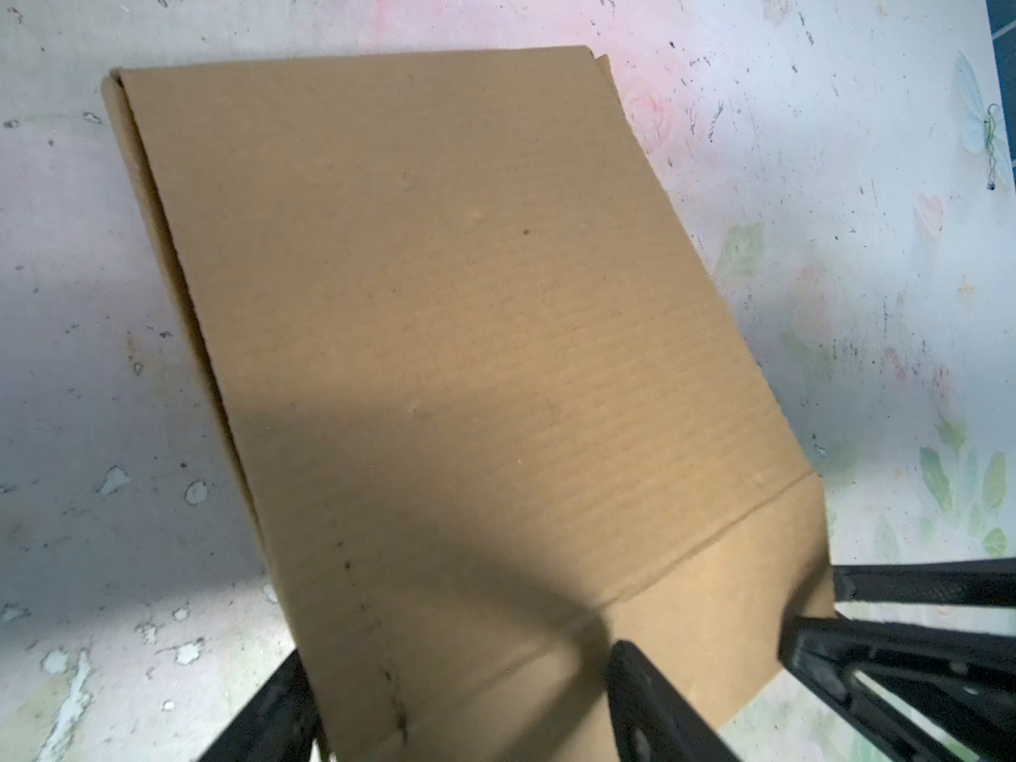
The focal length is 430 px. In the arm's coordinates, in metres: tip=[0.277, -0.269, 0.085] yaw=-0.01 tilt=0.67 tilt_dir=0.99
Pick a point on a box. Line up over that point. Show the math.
Box: pixel (523, 469)
Spot straight below the gripper: (458, 663)
Error right in the image ~ 0.016 m
Error up in the image ~ 0.039 m
Image right, in the arm's axes = (cos(yaw), sin(yaw)) = (cos(-0.01), sin(-0.01)) = (1.000, -0.010)
Image up, in the arm's axes = (-sin(yaw), cos(yaw)) = (0.010, 1.000)
Move = error right * image right + error up * image up = 0.016 * (1.000, -0.010) + 0.039 * (0.010, 1.000) = (0.016, 0.039) m
New position = tip + move = (0.277, -0.269) + (0.016, 0.039) = (0.293, -0.230) m
Distance to move = sqrt(0.016**2 + 0.039**2) = 0.042 m
Lined up before moving (within 0.02 m)? 0.042 >= 0.02, so no
